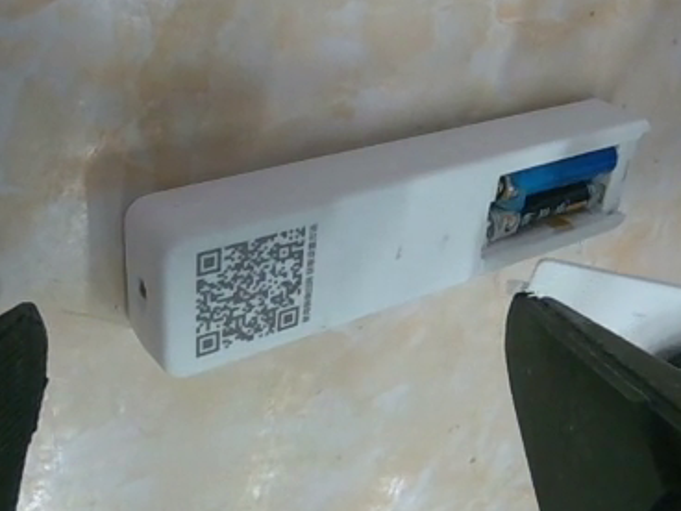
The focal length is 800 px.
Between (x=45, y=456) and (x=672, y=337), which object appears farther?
(x=672, y=337)

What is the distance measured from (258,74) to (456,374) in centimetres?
13.7

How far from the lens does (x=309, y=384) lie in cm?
22.5

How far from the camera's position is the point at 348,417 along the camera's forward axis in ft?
0.798

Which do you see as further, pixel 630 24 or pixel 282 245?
pixel 630 24

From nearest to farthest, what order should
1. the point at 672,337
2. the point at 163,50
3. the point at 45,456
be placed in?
1. the point at 163,50
2. the point at 45,456
3. the point at 672,337

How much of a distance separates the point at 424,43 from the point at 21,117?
96mm

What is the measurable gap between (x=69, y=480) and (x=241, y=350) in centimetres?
5.7

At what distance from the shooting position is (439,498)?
299mm

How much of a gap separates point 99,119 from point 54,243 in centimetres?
2.7

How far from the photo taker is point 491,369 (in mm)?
279

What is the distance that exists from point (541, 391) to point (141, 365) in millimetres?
93

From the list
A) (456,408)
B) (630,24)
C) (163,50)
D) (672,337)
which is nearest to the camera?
(163,50)

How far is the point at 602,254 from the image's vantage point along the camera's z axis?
0.286m

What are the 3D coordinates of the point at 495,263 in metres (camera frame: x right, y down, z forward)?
(0.040, 0.002, 0.213)

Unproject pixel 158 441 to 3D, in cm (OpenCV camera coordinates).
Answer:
(-4.6, 4.7, 20.0)

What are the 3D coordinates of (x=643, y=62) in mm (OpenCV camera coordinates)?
(92, -59, 248)

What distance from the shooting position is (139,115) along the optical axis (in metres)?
0.155

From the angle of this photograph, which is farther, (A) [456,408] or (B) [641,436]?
(A) [456,408]

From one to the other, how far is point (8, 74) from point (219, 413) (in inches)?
4.20

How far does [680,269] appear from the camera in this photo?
1.076 ft

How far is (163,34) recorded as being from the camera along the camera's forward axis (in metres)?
0.150

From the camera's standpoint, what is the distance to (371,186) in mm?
174
